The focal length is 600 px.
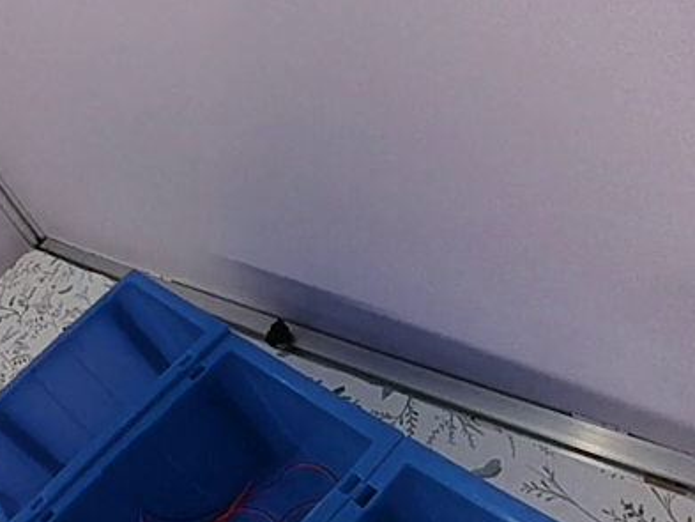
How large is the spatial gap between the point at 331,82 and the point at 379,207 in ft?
0.287

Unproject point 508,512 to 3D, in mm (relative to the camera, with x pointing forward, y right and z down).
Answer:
(236, 70, 105)

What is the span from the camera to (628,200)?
25.6cm

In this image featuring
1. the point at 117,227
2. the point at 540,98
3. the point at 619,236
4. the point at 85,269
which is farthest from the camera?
the point at 85,269

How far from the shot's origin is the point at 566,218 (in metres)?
0.287

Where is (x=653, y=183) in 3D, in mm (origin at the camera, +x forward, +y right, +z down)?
(241, 134, -35)

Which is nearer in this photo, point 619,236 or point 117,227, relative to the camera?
point 619,236

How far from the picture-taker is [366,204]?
14.78 inches

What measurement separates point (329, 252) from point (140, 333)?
0.616 feet

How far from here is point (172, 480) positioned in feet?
1.226

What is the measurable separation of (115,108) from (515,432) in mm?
407

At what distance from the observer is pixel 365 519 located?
0.870ft

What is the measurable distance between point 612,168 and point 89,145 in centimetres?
49.4

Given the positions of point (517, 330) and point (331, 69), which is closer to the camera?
point (331, 69)

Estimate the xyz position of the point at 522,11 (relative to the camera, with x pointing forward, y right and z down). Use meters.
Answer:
(0.224, 0.072, -0.101)

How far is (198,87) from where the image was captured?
1.273 ft

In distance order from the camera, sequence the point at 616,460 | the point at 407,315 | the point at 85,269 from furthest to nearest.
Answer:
1. the point at 85,269
2. the point at 407,315
3. the point at 616,460

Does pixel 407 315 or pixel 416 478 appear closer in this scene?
pixel 416 478

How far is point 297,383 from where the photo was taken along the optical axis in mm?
335

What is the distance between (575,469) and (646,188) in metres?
0.198

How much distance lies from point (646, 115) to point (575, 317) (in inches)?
5.60

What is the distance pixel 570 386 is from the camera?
1.250ft

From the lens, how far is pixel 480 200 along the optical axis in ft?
1.032
